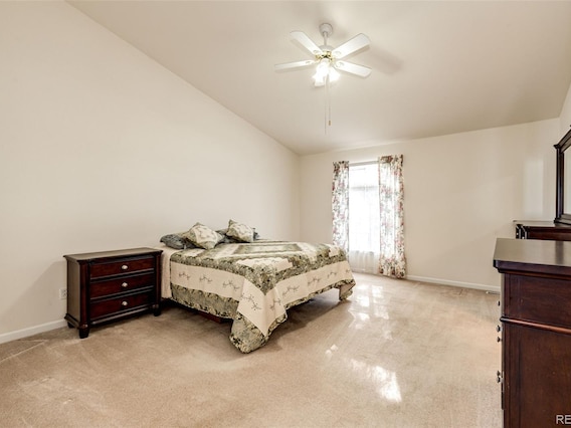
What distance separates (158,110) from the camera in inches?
149

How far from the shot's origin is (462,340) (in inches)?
96.1

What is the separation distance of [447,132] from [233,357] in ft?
14.1

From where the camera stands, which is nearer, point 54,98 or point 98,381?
point 98,381

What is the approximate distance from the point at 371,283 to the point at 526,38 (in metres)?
3.49

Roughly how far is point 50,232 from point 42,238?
8 centimetres

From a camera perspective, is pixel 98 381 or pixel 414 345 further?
pixel 414 345

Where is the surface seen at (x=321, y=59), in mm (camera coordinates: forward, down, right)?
(2544, -1436, 339)

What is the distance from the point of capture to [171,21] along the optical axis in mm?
3081

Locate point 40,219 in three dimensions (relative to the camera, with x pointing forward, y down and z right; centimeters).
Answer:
(284, 5, -240)

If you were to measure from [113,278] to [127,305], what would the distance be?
0.34 m

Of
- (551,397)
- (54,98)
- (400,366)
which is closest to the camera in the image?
(551,397)

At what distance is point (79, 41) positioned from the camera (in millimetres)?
3109

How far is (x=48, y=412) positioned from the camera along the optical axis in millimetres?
1705

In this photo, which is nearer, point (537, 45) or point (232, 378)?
point (232, 378)

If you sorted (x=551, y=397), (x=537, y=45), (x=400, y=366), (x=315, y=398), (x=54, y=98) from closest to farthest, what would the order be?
1. (x=551, y=397)
2. (x=315, y=398)
3. (x=400, y=366)
4. (x=537, y=45)
5. (x=54, y=98)

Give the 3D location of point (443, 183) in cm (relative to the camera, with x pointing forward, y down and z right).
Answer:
(430, -49, 256)

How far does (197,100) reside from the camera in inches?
167

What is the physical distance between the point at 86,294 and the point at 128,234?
3.11ft

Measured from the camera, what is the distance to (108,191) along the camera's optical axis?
330 centimetres

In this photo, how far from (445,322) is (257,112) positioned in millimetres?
3995

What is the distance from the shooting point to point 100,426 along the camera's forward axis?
1581 millimetres

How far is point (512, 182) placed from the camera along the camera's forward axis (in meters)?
3.73
